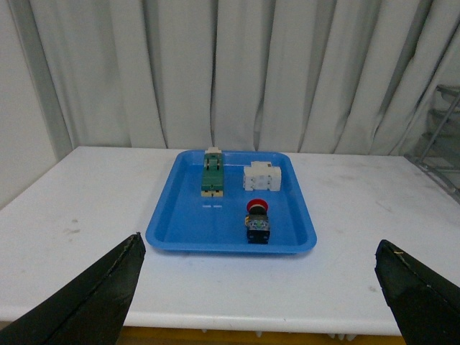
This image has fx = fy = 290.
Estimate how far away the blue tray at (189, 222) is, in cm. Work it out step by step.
Actual size ~ 26.0 cm
Edge pixels: (159, 200), (305, 204)
Apparent size = sqrt((305 - 159)**2 + (204 - 200)**2) = 146 px
Distance from the camera = focal length * actual size / apparent size = 290 * 26.0 / 146 = 51.6 cm
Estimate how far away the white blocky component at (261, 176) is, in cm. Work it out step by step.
Actual size ~ 7.3 cm
Edge pixels: (244, 176), (280, 176)
Apparent size = 280 - 244 = 36 px
Distance from the camera = focal length * actual size / apparent size = 290 * 7.3 / 36 = 58.8 cm
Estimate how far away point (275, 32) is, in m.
0.575
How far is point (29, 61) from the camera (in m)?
0.595
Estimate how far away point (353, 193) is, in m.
0.597
